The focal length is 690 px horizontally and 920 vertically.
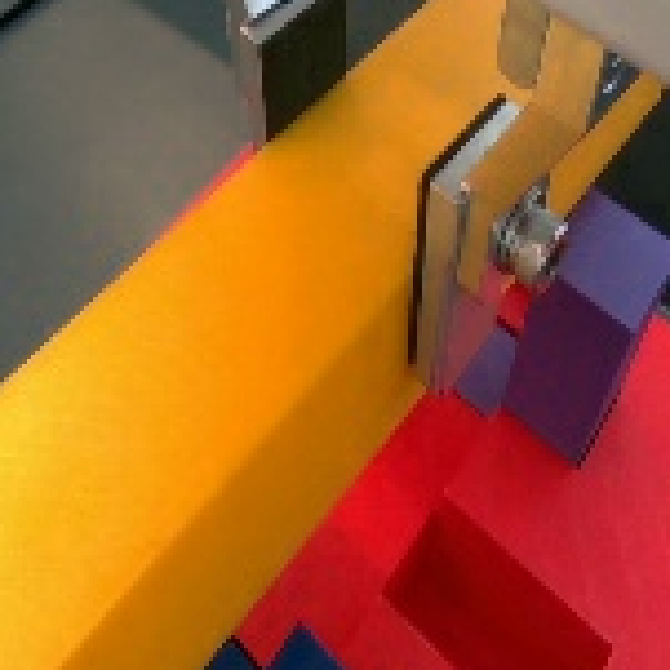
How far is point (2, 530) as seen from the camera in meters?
0.093

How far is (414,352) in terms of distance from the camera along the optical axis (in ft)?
0.433

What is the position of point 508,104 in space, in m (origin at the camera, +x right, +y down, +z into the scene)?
(0.028, -0.028, 0.117)

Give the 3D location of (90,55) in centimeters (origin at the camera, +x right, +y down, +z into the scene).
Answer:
(-14.3, -12.3, 41.7)

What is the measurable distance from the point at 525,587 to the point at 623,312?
0.240 feet

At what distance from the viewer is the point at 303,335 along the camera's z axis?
114mm

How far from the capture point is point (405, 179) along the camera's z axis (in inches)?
5.24

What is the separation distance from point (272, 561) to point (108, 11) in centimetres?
38.5

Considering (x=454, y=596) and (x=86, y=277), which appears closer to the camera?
(x=454, y=596)

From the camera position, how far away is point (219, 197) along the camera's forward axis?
0.128 m

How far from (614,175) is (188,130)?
0.722 ft

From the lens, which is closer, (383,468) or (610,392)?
(610,392)

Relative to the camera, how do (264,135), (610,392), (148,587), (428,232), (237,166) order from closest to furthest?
(148,587) < (428,232) < (264,135) < (610,392) < (237,166)

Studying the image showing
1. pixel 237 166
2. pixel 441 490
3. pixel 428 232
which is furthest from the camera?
pixel 237 166

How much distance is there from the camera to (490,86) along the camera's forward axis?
14.6cm

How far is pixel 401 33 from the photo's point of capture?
0.156m

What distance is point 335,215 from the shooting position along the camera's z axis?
128mm

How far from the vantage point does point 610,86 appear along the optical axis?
0.324 feet

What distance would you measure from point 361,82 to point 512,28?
36 mm

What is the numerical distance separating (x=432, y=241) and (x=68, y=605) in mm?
68

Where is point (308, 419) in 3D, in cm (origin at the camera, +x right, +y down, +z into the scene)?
(-0.4, 1.0, 11.3)

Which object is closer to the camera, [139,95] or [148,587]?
[148,587]

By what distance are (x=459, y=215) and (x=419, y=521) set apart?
13.8 centimetres
